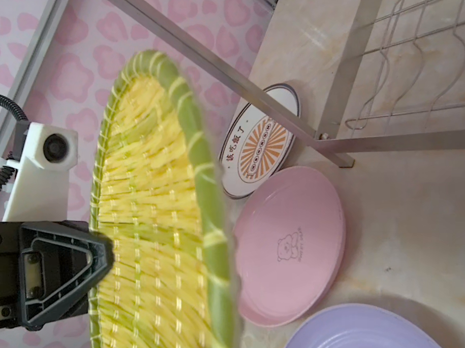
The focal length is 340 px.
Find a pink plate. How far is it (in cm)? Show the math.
Position in the image: (288, 231)
Endpoints: (286, 169), (294, 318)
Apparent size = sqrt((294 - 286)^2 + (318 - 169)^2) = 149 px
Actual size ≈ 18.9 cm
Depth = focal length * actual size / apparent size = 340 * 18.9 / 149 = 43.1 cm
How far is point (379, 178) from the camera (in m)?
0.375
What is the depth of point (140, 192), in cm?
16.8
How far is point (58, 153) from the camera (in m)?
0.266
